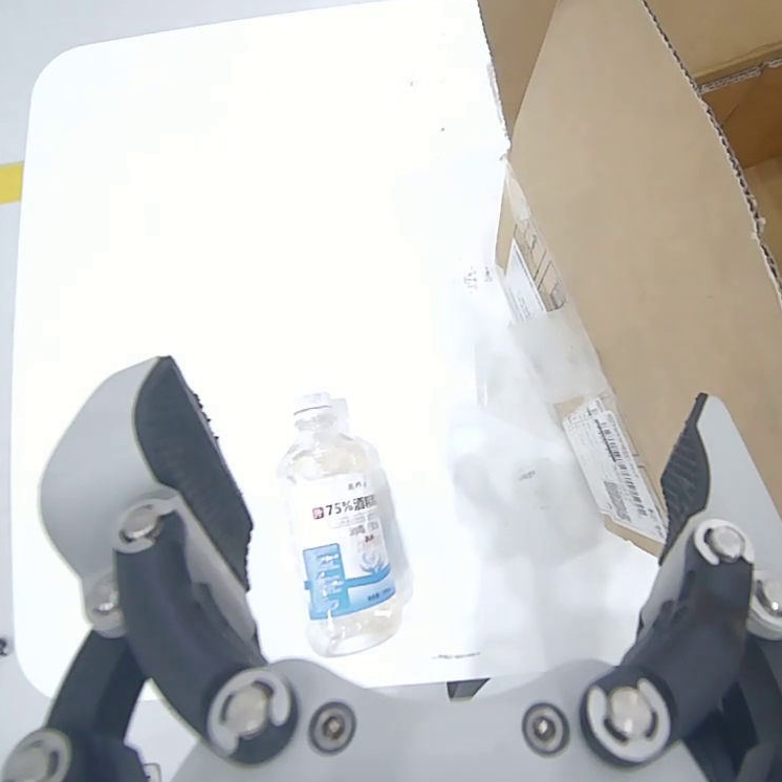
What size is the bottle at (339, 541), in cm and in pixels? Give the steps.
True size ≈ 17.7 cm
Endpoints: (312, 394), (359, 649)
Size in pixels = sqrt((359 - 312)^2 + (649 - 394)^2) = 259 px
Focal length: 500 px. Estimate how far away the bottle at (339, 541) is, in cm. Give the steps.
Depth = focal length * true size / size in pixels = 500 * 17.7 / 259 = 34.2 cm
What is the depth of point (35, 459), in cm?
41.3
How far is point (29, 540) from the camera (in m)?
0.403
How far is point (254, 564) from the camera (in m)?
0.395
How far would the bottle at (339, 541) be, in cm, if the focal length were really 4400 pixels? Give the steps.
Depth = focal length * true size / size in pixels = 4400 * 17.7 / 259 = 300.7 cm
